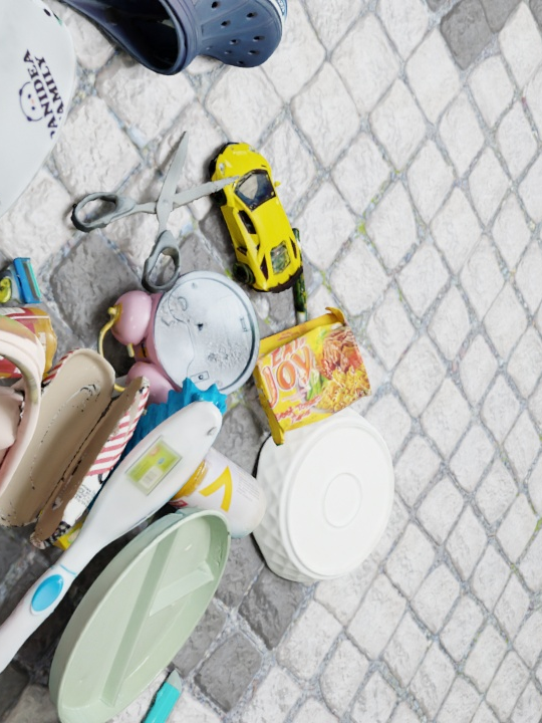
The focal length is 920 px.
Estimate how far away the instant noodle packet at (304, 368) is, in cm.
95.8
